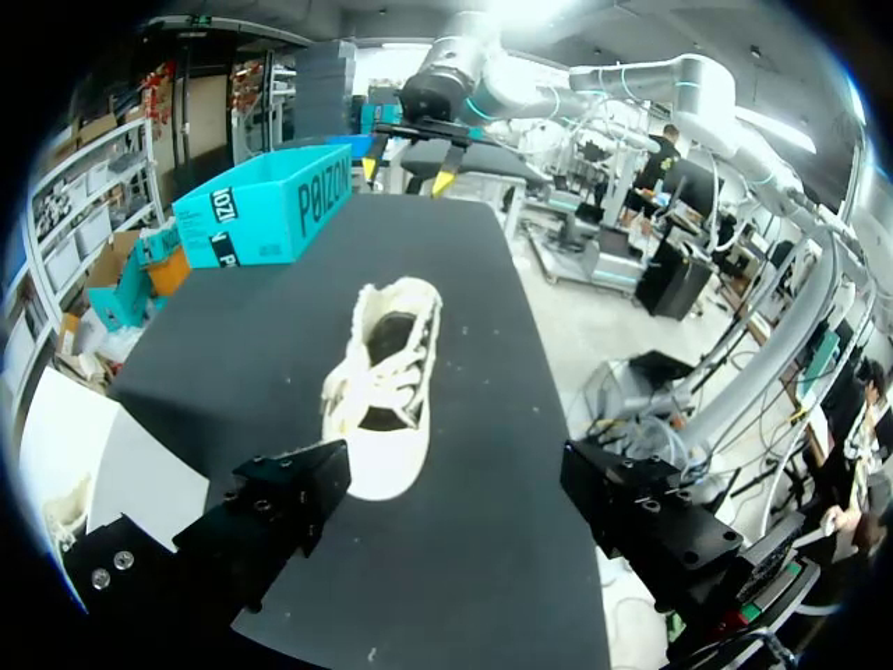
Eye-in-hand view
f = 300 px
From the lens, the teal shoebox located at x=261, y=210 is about 14.6 inches away.
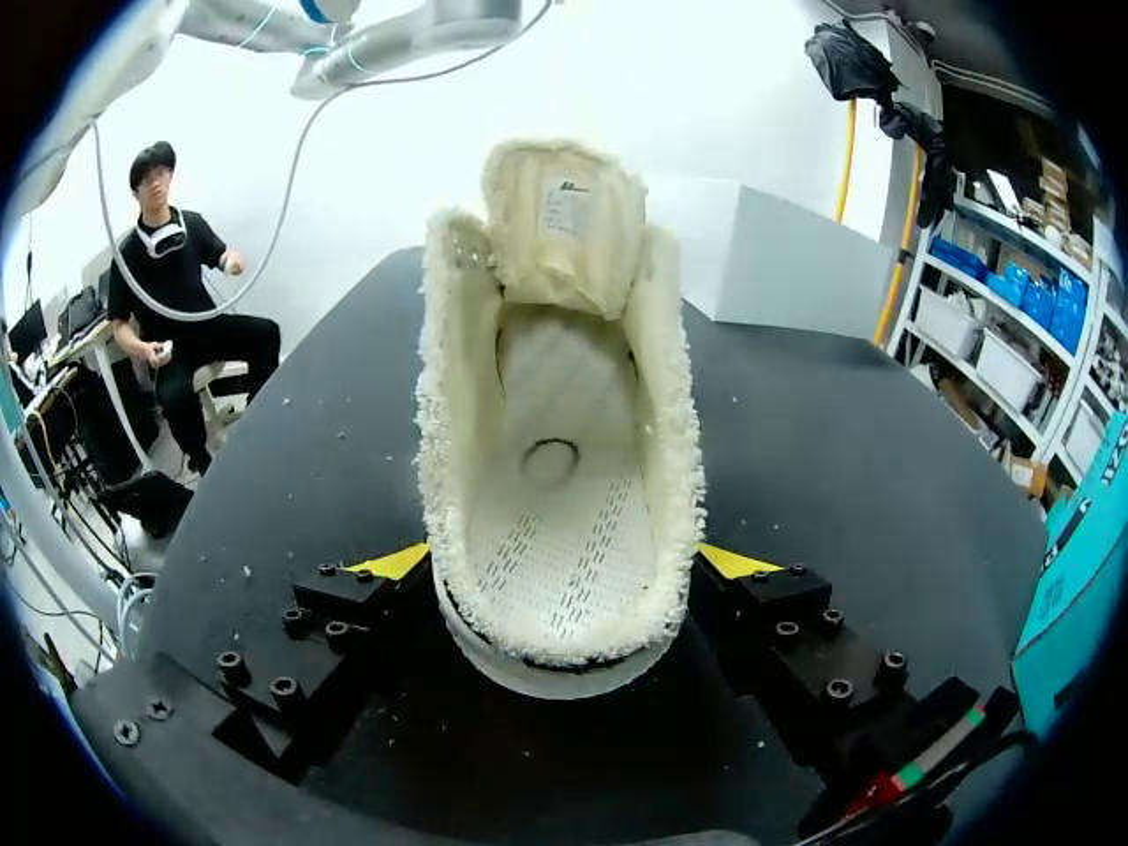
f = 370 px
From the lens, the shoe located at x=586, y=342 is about 6.1 inches away.
